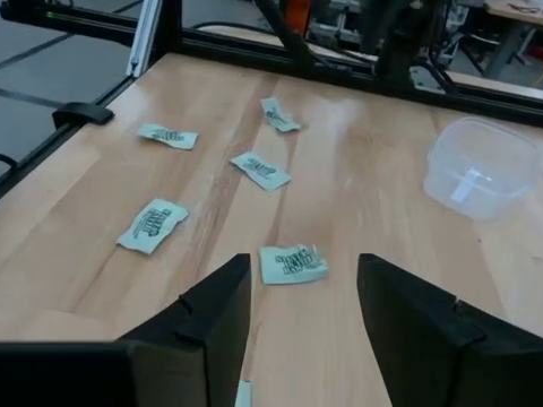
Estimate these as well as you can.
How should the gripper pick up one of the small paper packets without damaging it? Close the fingers gently on its edges so that it doesn't tear.
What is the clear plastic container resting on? The clear container is resting on the wooden table.
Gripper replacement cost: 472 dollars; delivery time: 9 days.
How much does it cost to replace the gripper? 472 dollars
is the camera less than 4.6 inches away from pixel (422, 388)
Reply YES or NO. YES.
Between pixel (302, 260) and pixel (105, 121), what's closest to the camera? Pixel (302, 260).
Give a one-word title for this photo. Sachets
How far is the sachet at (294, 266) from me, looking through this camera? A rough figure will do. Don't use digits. Eleven inches.
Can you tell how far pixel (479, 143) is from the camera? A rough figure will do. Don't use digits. Seventeen inches.
